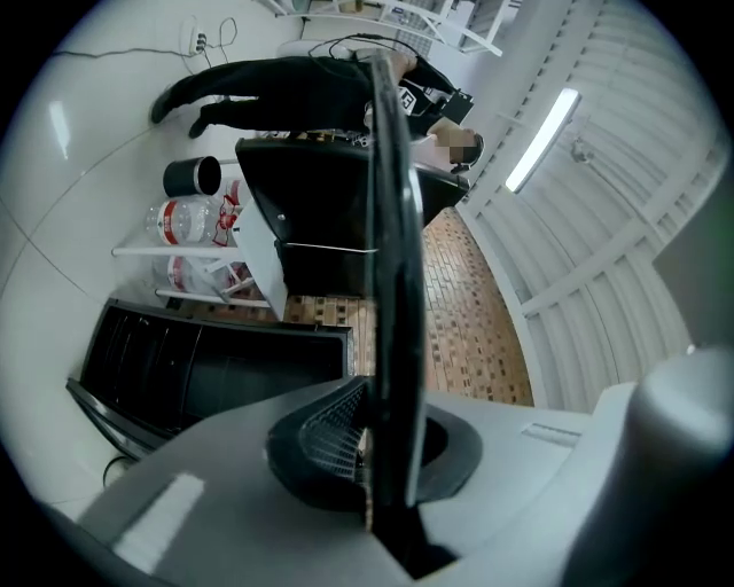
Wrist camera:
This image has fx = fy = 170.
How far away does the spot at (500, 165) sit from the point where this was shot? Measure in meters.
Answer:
1.722
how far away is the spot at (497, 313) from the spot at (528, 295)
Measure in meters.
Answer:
0.696
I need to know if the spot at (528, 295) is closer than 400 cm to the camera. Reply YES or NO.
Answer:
YES
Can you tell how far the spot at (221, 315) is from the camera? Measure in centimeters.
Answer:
69.0
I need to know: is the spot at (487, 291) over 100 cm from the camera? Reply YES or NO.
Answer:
YES
